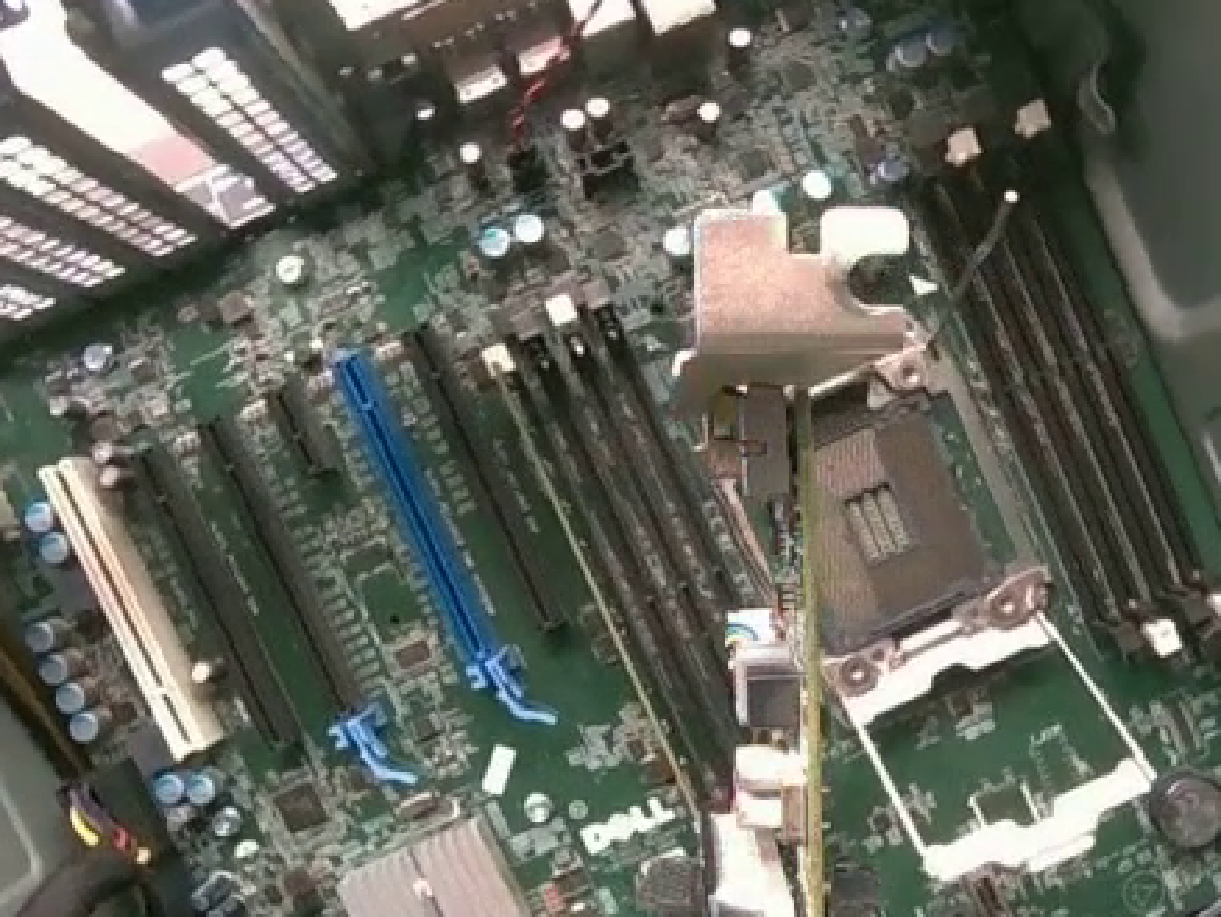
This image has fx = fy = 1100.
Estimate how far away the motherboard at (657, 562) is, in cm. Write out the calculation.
Real span ≈ 30.5 cm
Opposite edges: (153, 795), (1143, 339)
Span in pixels = √((1143 − 153)² + (795 − 339)²) = 1090 px
Distance from the camera = focal length × real span ÷ span in pixels = 1100 × 30.5 ÷ 1090 = 30.8 cm
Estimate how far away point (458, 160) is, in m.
0.301
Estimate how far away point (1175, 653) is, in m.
0.316
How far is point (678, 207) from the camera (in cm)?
30.4
